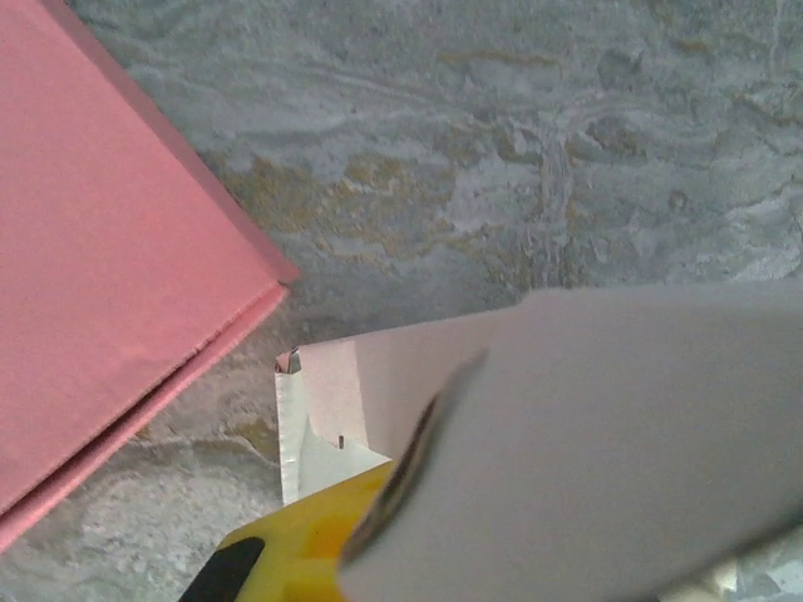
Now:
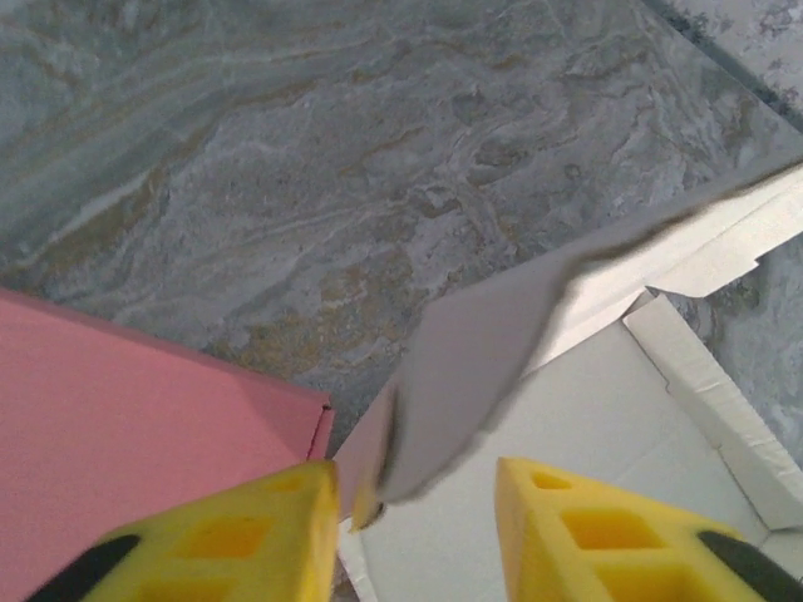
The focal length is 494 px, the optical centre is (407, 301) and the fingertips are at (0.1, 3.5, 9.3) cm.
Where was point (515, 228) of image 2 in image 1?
[580, 221]
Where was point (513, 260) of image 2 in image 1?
[558, 251]
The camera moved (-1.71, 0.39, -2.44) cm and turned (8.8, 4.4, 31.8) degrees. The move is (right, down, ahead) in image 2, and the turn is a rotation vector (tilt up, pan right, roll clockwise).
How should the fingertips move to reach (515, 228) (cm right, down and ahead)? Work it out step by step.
In image 1: (580, 221)
Lens distortion: small
With the camera's turn undone = (580, 221) rotated by (-8.8, -4.4, -31.8) degrees = (492, 229)
Disparity in x = 492 - 515 = -23 px
Pixels from centre = 492 - 407 = 85 px
Depth = (focal length × move right - pixels from centre × move ahead) / disparity = (494 × (-1.71) - 85 × (-2.44)) / (-23) = (-844.74 - (-207.4)) / (-23) = -637.34 / (-23) = 27.7 cm
Right of the camera = (x - centre x) × depth / focal length = (515 - 407) × 27.7 / 494 = 6.1 cm
Down from the camera = (y - centre y) × depth / focal length = (228 - 301) × 27.7 / 494 = -4.1 cm
From the fingertips = (right, down, depth) - fingertips = (6.1, -4.1, 27.7) - (0.1, 3.5, 9.3) = (6.0, -7.6, 18.4) cm
Would the fingertips close on that exact spot? no
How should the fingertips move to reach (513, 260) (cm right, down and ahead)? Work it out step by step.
In image 1: (558, 251)
Lens distortion: small
With the camera's turn undone = (558, 251) rotated by (-8.8, -4.4, -31.8) degrees = (490, 264)
Disparity in x = 490 - 513 = -23 px
Pixels from centre = 490 - 407 = 83 px
Depth = (focal length × move right - pixels from centre × move ahead) / disparity = (494 × (-1.71) - 83 × (-2.44)) / (-23) = (-844.74 - (-202.52)) / (-23) = -642.22 / (-23) = 27.9 cm
Right of the camera = (x - centre x) × depth / focal length = (513 - 407) × 27.9 / 494 = 6.0 cm
Down from the camera = (y - centre y) × depth / focal length = (260 - 301) × 27.9 / 494 = -2.3 cm
From the fingertips = (right, down, depth) - fingertips = (6.0, -2.3, 27.9) - (0.1, 3.5, 9.3) = (5.9, -5.8, 18.6) cm
Would the fingertips close on that exact spot? no
